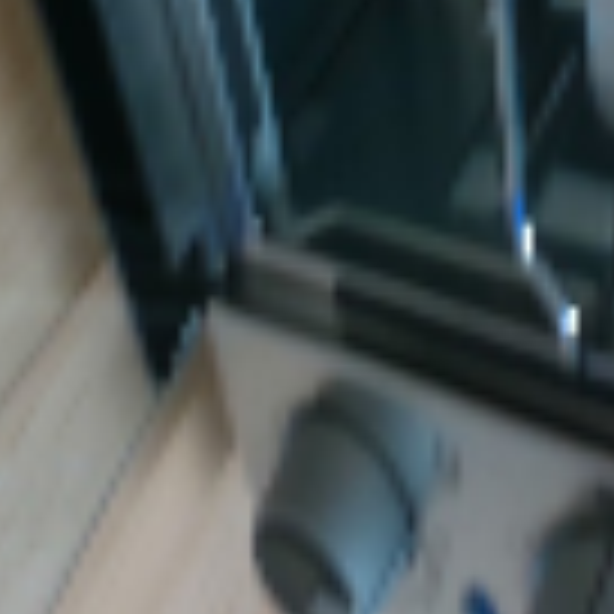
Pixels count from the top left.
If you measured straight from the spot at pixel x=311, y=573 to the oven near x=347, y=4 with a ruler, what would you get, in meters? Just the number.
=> 0.104
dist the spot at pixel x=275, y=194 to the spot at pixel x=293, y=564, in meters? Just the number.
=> 0.061
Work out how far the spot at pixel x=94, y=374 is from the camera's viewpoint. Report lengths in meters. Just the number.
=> 0.258
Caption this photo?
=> Blurry close-up of an oven's knob and glass door
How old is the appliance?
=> Can't tell from the photo.
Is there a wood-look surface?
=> Yes, there is a light wood-look surface on the left.
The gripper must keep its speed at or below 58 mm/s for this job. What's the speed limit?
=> 58 mm/s
